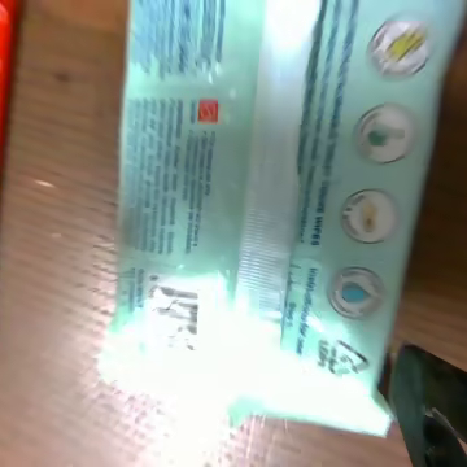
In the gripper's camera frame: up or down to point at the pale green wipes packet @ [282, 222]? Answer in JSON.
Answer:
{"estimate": "up"}
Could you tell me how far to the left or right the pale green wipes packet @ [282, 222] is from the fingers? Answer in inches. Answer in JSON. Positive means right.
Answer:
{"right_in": 1.1}
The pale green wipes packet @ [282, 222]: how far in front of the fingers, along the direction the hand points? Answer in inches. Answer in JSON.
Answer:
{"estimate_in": 0.9}
